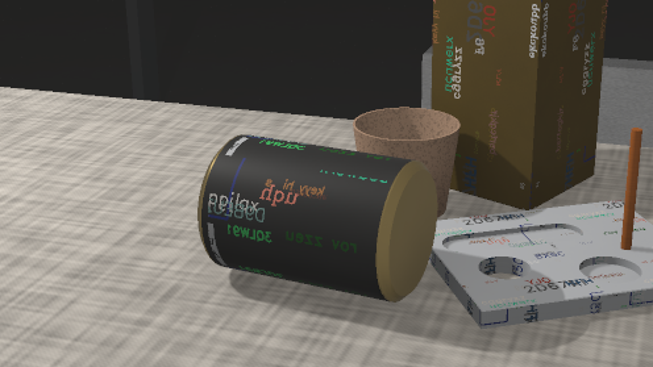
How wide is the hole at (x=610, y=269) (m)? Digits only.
0.033
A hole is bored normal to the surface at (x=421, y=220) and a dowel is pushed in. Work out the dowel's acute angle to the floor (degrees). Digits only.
0
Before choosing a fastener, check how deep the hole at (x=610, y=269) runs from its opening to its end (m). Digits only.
0.005
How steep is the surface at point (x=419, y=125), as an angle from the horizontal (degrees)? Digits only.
83
